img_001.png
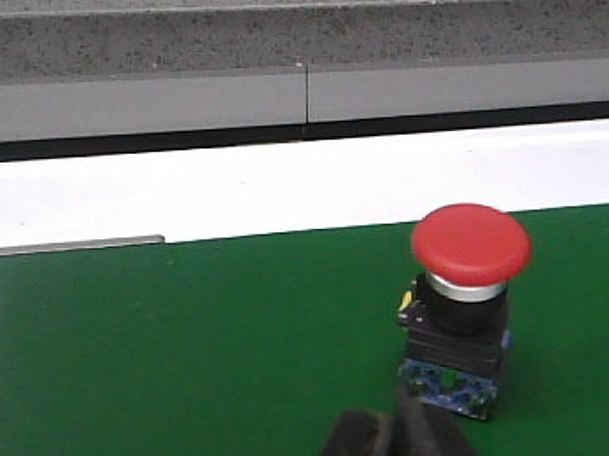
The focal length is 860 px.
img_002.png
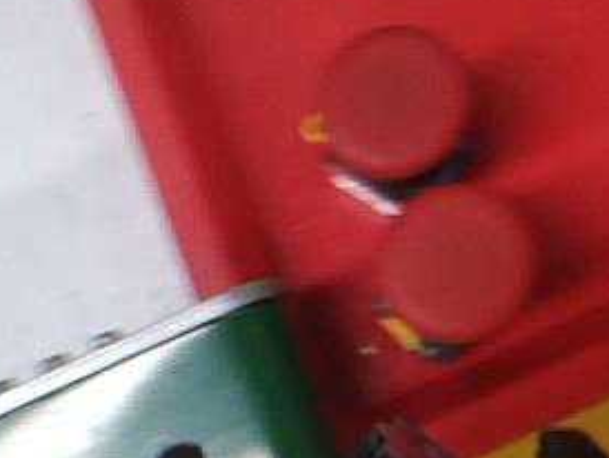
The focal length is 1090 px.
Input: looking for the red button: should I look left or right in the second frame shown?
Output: Right.
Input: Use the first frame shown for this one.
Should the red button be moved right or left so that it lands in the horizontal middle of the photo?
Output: Left.
